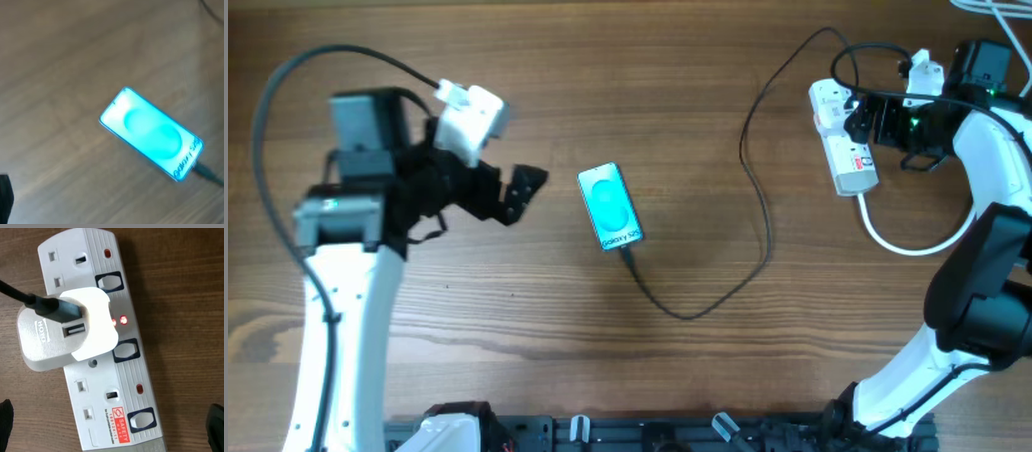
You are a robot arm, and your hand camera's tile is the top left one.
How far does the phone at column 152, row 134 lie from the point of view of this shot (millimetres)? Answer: 352 millimetres
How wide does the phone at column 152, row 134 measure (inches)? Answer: 2.6 inches
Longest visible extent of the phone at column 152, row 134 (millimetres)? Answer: 148 millimetres
